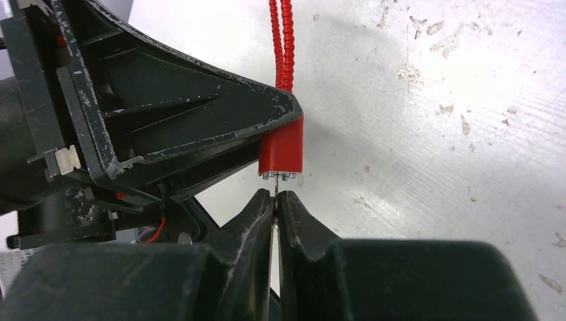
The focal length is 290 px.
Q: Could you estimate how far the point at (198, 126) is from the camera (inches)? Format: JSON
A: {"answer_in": 4.9}
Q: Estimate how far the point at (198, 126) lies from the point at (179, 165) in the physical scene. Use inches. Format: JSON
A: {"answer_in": 0.7}
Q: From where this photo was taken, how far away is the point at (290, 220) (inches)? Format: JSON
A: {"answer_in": 4.0}
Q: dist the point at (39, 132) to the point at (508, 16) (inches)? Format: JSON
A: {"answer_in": 9.6}
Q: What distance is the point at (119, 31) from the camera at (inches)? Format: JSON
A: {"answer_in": 4.8}
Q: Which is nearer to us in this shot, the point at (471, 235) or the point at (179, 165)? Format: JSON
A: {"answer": "point at (179, 165)"}
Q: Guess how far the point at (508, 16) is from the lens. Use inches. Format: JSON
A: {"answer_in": 6.7}
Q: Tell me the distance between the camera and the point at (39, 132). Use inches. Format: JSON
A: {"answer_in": 4.1}
